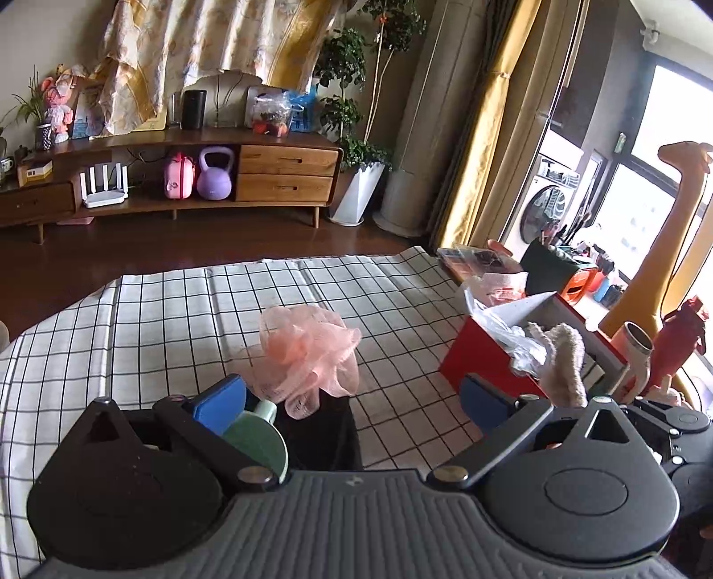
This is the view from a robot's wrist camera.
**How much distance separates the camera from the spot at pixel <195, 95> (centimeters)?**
~127.0 centimetres.

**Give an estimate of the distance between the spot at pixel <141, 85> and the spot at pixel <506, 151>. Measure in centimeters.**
~186.7 centimetres.

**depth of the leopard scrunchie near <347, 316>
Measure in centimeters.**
I can't spot any leopard scrunchie.

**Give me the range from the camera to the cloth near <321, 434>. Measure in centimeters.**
~32.0 centimetres.

